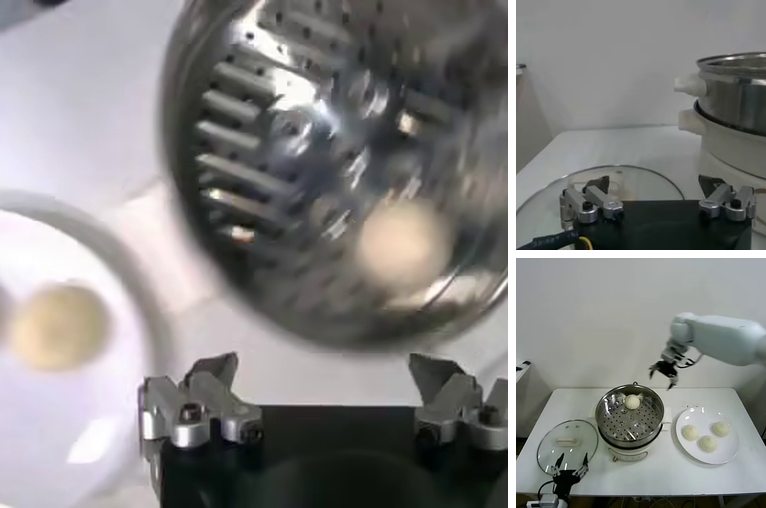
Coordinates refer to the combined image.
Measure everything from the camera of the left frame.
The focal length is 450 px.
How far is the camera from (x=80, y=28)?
1.560ft

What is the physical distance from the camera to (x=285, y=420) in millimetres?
156

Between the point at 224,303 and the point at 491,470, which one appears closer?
the point at 491,470

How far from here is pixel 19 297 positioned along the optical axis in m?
0.460

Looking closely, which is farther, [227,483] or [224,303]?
[224,303]

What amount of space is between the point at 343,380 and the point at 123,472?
25.2cm

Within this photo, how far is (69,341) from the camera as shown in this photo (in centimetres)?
46.9

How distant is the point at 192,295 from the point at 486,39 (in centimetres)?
36.8

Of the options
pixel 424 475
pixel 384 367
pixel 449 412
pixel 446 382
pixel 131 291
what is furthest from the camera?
pixel 384 367

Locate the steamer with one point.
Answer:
[272, 153]

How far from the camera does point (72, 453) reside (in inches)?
18.62

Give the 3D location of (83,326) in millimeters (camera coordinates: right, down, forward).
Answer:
(-168, 72, 469)

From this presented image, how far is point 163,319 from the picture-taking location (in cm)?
48.3

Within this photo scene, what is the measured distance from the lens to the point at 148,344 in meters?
0.479

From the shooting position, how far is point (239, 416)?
14.8cm

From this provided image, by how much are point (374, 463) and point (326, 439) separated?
0.020 metres

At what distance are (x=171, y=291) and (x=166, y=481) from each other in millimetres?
362

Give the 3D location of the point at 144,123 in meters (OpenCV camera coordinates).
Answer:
(-0.112, -0.135, 0.483)
